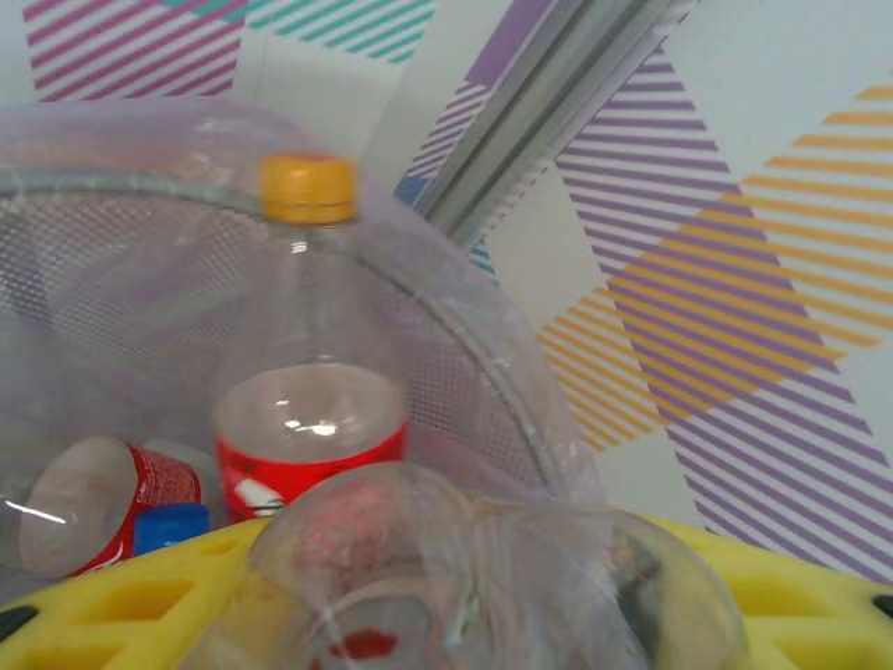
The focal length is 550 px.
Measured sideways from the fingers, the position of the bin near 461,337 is 6mm to the right.
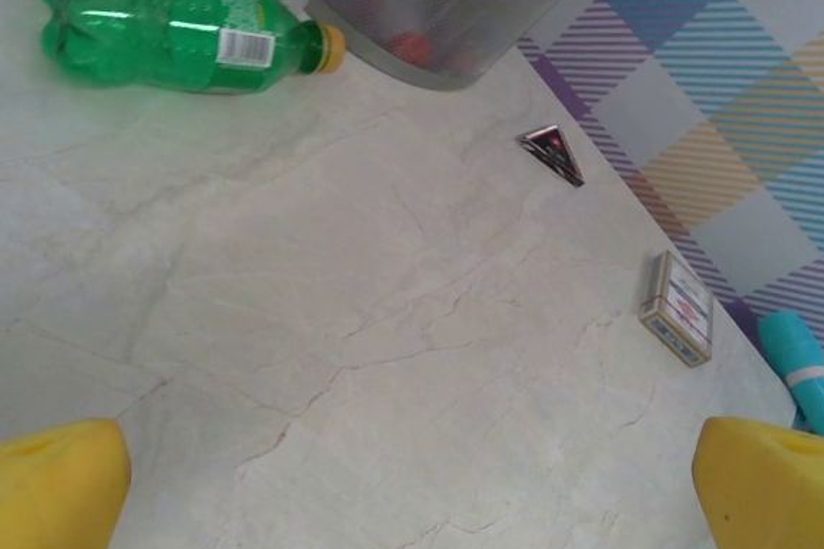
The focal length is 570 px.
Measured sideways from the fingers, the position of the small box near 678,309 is 216mm to the right.
